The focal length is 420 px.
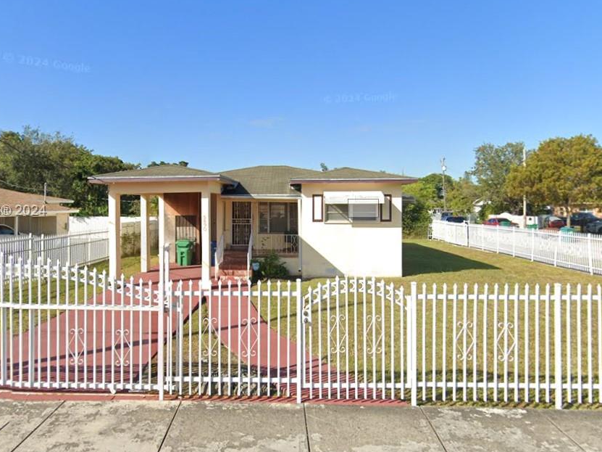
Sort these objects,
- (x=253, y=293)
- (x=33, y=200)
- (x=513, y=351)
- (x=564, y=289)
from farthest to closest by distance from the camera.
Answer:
1. (x=33, y=200)
2. (x=564, y=289)
3. (x=513, y=351)
4. (x=253, y=293)

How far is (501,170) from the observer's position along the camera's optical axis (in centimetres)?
5298

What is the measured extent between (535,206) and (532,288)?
32.7 meters

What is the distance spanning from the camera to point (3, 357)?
5.54 meters

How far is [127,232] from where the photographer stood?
882 inches

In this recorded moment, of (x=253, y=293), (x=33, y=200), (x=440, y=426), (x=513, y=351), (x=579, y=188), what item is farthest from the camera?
(x=579, y=188)

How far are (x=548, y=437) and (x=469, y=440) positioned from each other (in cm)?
79

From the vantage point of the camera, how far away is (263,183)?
52.8 feet

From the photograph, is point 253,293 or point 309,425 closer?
point 309,425

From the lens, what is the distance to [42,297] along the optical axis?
37.5 ft

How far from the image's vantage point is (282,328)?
8157 mm

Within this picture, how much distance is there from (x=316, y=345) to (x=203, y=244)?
256 inches

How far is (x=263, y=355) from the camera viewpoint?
22.2ft

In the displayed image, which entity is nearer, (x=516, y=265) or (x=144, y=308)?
(x=144, y=308)

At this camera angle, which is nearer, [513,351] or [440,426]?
[440,426]

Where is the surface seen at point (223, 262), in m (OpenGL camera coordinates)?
(-2.45, -1.19, -14.68)

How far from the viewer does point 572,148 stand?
32.7 m

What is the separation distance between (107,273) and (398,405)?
503 inches

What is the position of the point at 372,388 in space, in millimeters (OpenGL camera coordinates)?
(881, -1919, -5007)

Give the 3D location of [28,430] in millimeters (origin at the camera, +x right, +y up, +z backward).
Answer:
(-2613, -1995, -4654)

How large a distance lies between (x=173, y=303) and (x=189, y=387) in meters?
1.01

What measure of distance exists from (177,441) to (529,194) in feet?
125

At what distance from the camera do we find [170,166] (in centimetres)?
1469
